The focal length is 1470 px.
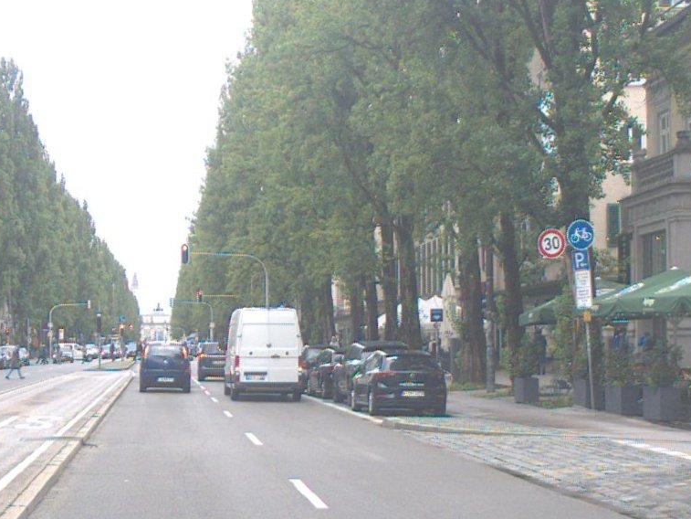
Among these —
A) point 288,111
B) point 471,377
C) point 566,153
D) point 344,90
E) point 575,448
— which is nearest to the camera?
point 575,448

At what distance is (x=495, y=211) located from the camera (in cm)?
3879

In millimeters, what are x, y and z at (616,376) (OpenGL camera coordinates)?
(5629, -2325, -31434)

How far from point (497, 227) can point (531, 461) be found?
742 inches

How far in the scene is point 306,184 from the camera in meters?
71.3

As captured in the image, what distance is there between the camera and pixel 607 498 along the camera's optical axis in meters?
15.3

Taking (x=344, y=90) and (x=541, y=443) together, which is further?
(x=344, y=90)

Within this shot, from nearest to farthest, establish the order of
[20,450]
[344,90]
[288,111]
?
1. [20,450]
2. [344,90]
3. [288,111]

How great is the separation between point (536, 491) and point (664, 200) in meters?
29.2

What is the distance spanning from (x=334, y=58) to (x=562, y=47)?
27101 millimetres

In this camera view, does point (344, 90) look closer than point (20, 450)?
No

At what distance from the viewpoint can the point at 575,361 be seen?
35473 mm

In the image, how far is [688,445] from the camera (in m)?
21.3

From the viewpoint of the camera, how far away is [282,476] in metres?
17.2

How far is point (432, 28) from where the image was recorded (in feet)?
118

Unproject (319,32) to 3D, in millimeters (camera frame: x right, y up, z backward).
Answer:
(-943, 7363, -50902)

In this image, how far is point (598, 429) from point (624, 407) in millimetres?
6168

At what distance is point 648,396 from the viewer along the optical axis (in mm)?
29024

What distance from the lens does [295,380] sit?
41116mm

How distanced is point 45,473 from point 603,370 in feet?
58.8

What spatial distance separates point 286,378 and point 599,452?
70.3ft

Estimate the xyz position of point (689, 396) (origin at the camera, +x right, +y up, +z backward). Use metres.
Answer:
(6.64, -2.55, -29.39)

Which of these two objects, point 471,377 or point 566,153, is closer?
point 566,153
